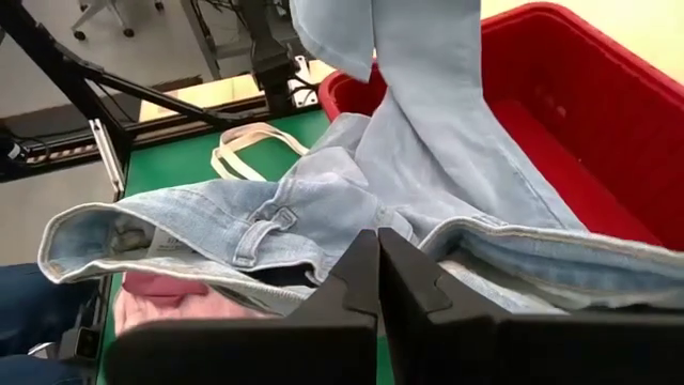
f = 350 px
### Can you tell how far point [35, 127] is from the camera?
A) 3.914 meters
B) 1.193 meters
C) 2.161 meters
C) 2.161 meters

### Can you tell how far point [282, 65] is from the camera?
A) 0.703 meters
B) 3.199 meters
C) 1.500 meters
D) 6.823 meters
A) 0.703 meters

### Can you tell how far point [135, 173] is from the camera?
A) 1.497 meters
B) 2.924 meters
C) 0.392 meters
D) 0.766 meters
D) 0.766 meters

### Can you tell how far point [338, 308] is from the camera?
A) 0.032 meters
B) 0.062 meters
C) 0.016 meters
B) 0.062 meters

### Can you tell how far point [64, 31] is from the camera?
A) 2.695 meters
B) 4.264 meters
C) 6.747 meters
A) 2.695 meters

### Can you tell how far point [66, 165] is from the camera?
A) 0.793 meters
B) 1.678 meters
A) 0.793 meters

